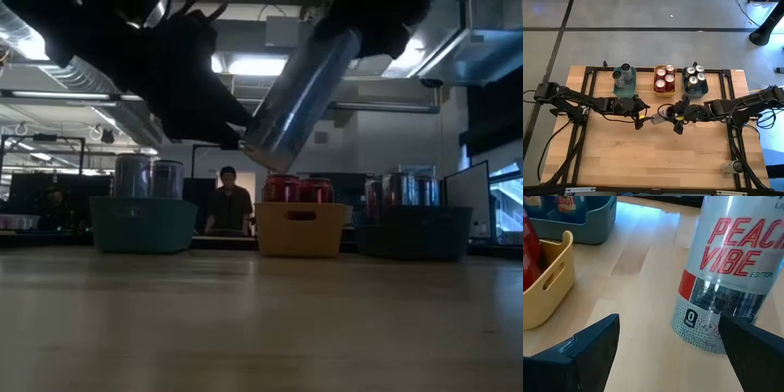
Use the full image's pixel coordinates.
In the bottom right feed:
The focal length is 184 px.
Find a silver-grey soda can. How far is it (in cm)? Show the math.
Pixel: (737, 273)
Opposite edges: (693, 237), (777, 277)
Apparent size = √((777 - 693)² + (277 - 237)²) = 93 px
Real size ≈ 5.7 cm
Distance = focal length × real size / apparent size = 184 × 5.7 / 93 = 11.3 cm
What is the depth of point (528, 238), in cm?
23.8
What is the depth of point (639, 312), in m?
0.277
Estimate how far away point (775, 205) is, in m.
0.093
